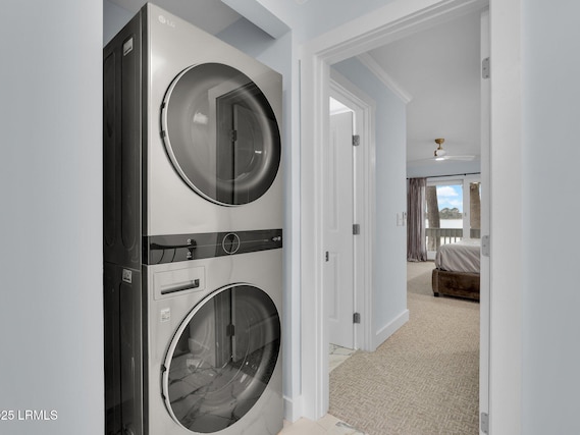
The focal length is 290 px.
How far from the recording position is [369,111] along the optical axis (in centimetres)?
257

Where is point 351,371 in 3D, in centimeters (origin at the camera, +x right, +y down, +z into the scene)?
(48, 119, 222)

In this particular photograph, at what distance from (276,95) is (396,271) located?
2305 mm

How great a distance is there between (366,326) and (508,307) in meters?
1.62

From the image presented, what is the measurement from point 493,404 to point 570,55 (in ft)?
4.26

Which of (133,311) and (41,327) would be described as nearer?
(41,327)

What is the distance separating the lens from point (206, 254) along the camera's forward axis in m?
1.22

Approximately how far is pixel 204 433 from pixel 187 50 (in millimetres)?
1552

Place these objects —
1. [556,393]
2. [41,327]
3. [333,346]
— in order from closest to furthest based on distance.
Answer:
[41,327], [556,393], [333,346]

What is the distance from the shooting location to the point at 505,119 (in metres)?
1.05

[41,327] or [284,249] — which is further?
[284,249]

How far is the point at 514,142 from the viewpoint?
3.40ft

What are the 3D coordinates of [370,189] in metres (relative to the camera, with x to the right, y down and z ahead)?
(0.72, -0.24, 2.55)

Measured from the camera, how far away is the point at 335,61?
1694mm

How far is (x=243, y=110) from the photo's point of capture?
1.36 meters

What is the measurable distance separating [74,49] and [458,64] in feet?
9.66

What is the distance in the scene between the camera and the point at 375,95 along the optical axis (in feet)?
8.97

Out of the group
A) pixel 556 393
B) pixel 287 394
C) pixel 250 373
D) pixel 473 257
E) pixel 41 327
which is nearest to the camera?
pixel 41 327

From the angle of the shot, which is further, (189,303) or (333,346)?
(333,346)

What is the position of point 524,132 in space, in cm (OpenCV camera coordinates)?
(87, -31, 103)

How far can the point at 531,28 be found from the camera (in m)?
1.02

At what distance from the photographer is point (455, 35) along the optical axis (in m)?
2.15

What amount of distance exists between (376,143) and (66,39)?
2.38 metres
